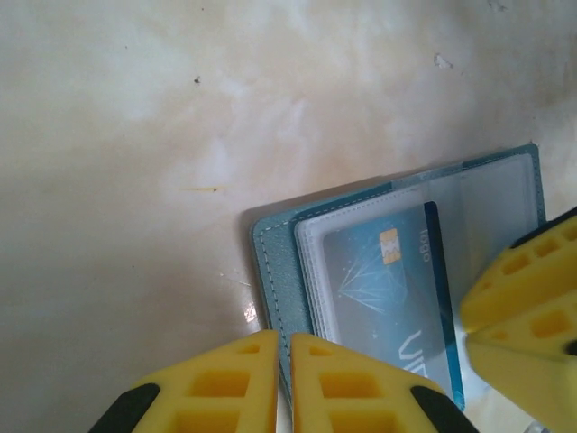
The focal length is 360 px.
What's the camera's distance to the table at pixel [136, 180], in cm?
8.8

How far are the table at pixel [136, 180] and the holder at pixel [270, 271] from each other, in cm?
4.3

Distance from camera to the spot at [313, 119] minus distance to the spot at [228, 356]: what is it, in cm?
3.9

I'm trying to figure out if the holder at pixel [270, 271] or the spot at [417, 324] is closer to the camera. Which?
holder at pixel [270, 271]

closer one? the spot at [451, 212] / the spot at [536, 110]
spot at [451, 212]

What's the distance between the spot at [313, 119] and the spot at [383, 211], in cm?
3.8

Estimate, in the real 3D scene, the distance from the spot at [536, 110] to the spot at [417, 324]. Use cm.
14.3

